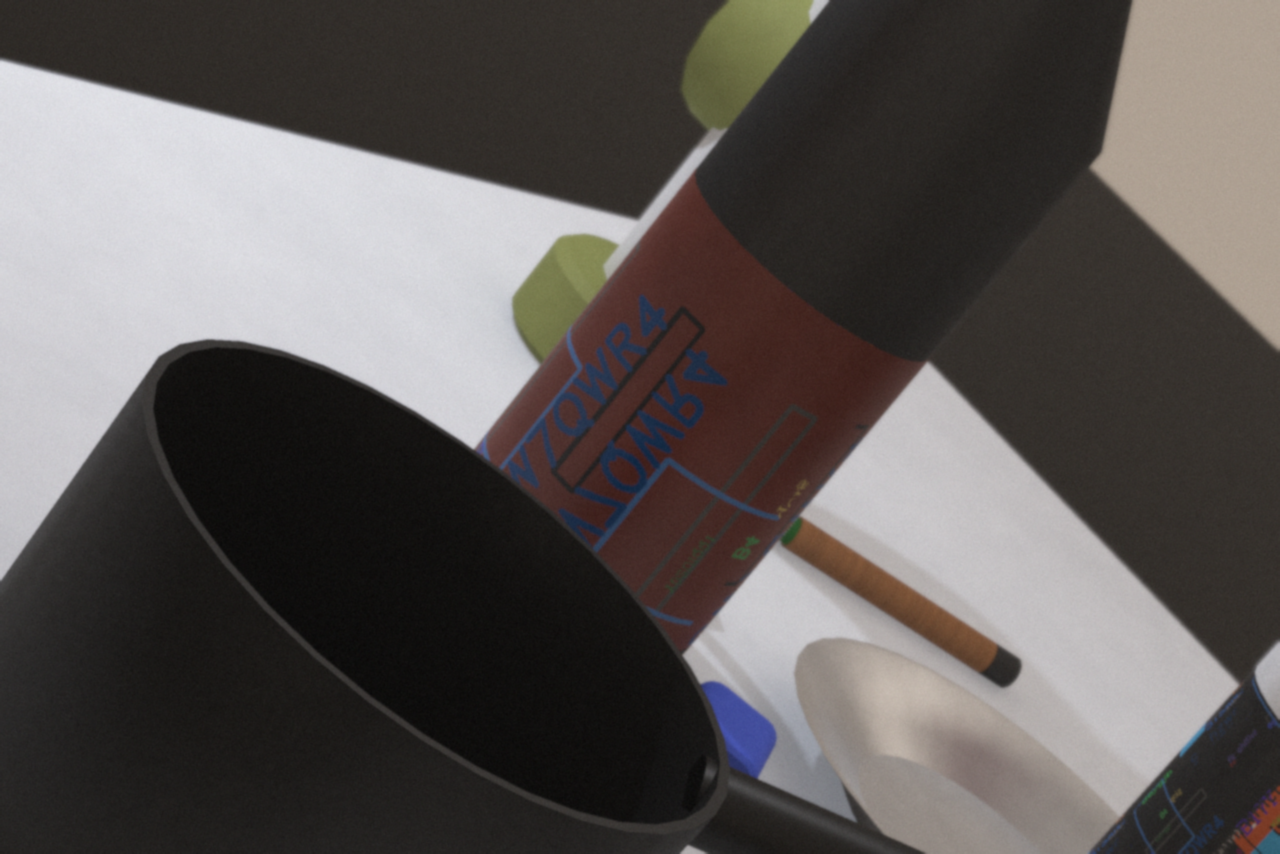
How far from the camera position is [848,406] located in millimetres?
1035

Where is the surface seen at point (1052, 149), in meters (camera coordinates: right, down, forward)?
(0.114, -0.077, 1.004)

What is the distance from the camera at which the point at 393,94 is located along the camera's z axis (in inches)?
149.64

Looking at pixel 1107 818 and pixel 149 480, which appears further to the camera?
pixel 1107 818

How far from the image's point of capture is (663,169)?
425.3cm

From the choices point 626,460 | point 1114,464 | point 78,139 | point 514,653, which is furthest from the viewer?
point 1114,464

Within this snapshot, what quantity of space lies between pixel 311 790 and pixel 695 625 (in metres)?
0.300

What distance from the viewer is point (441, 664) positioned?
3.110 feet

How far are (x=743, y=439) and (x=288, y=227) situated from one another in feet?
0.982

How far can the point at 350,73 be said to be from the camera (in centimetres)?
376.2

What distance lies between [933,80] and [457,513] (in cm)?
18.2

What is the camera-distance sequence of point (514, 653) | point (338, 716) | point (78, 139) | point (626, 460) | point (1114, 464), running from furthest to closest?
point (1114, 464) → point (78, 139) → point (626, 460) → point (514, 653) → point (338, 716)

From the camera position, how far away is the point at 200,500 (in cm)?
92.0

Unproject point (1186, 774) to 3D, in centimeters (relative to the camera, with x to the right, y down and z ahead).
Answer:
(15.5, 9.8, 102.6)

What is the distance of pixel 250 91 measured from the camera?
3508 mm

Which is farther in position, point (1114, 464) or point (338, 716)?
point (1114, 464)

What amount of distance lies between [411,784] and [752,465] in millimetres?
273

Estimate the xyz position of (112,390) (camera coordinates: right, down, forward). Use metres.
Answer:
(-0.156, -0.011, 1.068)

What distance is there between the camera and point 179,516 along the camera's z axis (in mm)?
794

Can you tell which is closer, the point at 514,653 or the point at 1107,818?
the point at 514,653

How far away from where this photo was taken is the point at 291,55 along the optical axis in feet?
12.080

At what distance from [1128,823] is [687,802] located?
21.0cm

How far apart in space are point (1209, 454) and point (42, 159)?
383.5 cm
